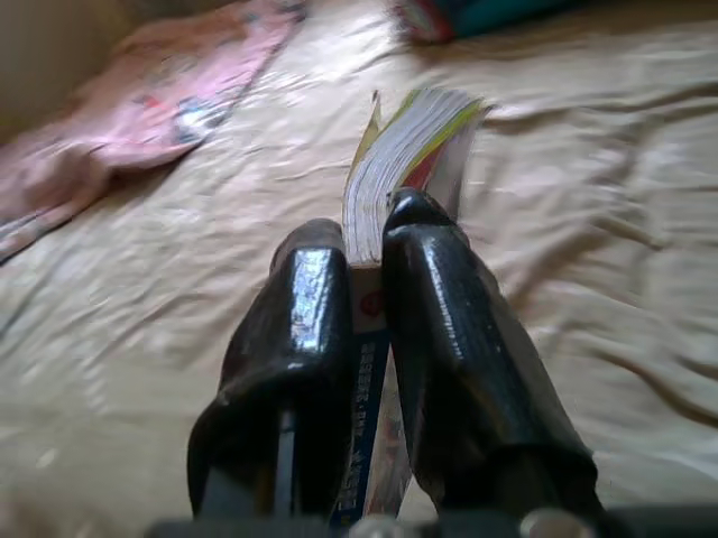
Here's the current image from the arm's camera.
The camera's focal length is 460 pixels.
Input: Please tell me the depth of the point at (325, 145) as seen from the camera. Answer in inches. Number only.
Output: 27.8
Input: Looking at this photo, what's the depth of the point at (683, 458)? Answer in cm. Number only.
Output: 28.0
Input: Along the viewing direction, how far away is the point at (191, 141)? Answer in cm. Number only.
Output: 83.6
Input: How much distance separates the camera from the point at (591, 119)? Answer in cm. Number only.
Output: 54.2
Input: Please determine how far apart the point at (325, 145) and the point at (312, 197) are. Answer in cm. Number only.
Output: 13.1
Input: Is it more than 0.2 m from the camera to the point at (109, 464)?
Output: yes
